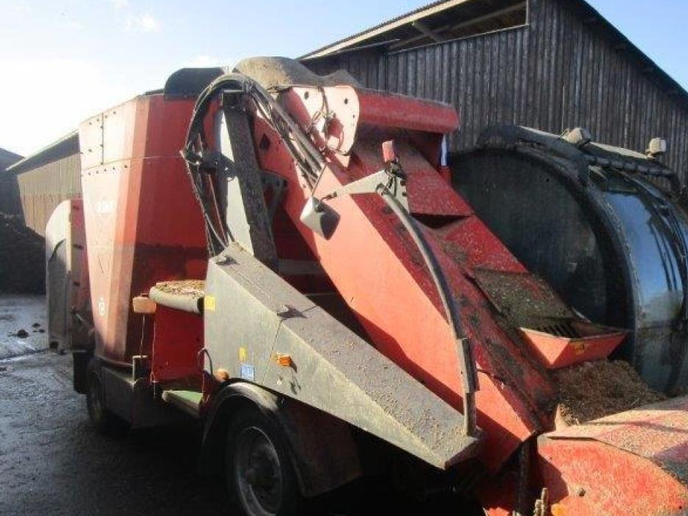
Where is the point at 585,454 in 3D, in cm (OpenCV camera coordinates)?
(88, 72, 226)

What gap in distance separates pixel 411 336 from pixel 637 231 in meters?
1.65

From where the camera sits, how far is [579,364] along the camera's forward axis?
3041mm

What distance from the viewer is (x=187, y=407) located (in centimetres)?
438

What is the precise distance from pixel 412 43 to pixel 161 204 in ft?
32.6

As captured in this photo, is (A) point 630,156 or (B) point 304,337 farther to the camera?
(A) point 630,156

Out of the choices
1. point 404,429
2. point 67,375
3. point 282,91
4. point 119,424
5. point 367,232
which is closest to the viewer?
point 404,429

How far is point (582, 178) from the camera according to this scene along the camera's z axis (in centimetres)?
373

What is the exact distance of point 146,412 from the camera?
16.5 feet

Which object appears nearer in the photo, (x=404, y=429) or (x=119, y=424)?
(x=404, y=429)

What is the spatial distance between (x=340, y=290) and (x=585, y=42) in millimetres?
11181

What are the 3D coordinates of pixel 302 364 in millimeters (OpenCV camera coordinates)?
(-203, 533, 3198)

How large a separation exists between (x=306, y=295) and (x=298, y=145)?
911mm

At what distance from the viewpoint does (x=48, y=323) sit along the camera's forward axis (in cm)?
722

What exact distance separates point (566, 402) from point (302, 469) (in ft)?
4.52

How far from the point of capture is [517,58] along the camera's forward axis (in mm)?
11300

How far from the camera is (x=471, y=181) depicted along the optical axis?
4486 mm

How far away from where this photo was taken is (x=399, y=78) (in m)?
10.5

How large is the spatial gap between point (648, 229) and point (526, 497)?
81.3 inches

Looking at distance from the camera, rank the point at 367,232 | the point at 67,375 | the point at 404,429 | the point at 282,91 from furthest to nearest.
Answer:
the point at 67,375, the point at 282,91, the point at 367,232, the point at 404,429

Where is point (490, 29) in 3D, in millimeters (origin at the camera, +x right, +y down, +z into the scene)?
(3170, -4915, 13907)

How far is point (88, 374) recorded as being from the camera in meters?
6.22

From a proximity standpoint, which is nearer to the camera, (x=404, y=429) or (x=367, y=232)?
(x=404, y=429)
